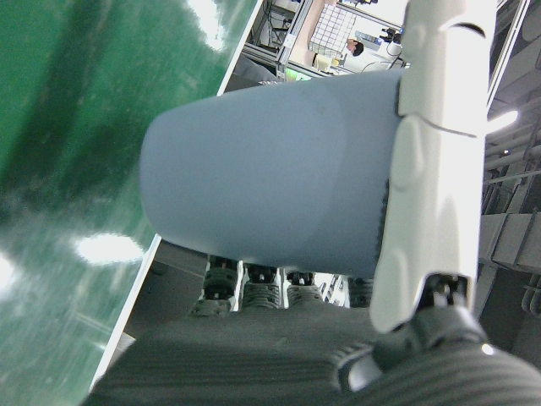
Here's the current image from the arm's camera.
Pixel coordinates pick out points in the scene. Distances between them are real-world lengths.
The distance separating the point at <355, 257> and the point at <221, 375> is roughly 5.5 cm.
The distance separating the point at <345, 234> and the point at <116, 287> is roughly 16.0 cm.
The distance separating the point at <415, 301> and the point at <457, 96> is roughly 4.0 cm.
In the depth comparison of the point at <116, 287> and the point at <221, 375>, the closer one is the point at <221, 375>.
